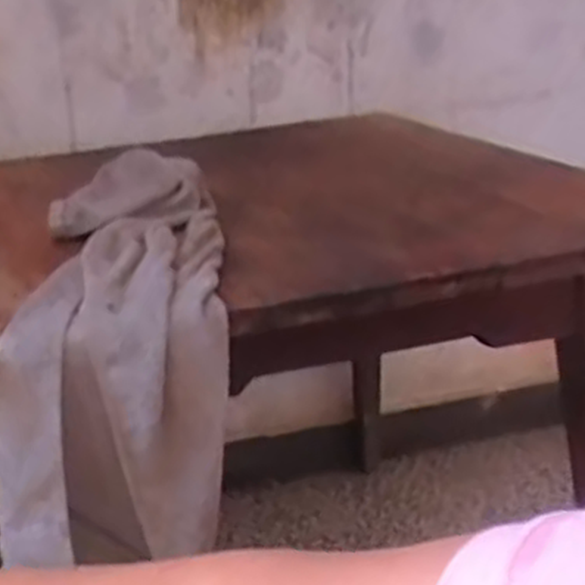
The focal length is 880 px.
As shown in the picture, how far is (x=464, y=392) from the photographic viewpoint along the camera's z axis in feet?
5.513

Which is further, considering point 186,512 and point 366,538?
point 366,538

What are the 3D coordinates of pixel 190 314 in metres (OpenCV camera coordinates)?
(-0.075, 0.017, 0.639)

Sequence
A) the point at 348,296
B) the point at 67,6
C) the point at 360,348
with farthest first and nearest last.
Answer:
1. the point at 67,6
2. the point at 360,348
3. the point at 348,296

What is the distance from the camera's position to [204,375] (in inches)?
25.70

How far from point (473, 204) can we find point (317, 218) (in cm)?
16.7

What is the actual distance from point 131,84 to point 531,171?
59.2 cm

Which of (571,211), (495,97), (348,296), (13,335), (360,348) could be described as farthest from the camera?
(495,97)

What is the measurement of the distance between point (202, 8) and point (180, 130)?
17.6 cm

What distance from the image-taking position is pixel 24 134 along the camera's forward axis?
1.267 meters

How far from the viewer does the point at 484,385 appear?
5.472 ft

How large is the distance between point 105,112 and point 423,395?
2.567ft

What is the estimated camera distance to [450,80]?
58.27 inches

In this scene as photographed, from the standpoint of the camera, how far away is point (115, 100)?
129.7 cm

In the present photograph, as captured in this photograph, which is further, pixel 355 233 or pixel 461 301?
pixel 355 233

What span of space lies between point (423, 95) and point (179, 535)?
1004 millimetres

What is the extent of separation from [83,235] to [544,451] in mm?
1096

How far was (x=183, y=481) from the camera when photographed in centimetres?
65.0

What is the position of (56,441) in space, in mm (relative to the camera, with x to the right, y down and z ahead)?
(-168, 106, 603)

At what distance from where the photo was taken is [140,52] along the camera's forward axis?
129.9 centimetres

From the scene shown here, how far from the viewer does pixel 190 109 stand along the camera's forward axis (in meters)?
1.331

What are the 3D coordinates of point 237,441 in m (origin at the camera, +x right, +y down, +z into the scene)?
(-0.095, 0.257, 1.498)
